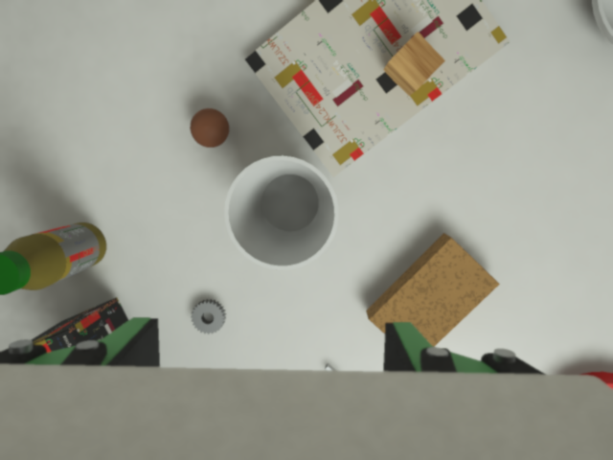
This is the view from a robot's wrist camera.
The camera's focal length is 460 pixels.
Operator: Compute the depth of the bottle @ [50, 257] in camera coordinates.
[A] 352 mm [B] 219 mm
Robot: [A] 352 mm
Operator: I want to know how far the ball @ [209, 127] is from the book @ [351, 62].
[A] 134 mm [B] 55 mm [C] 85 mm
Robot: [A] 134 mm
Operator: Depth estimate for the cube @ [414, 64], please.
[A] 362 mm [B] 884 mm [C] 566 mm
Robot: [A] 362 mm
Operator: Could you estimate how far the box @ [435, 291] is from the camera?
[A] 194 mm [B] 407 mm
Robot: [B] 407 mm
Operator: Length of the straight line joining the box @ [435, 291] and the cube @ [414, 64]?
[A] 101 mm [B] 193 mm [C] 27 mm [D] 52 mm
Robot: [B] 193 mm
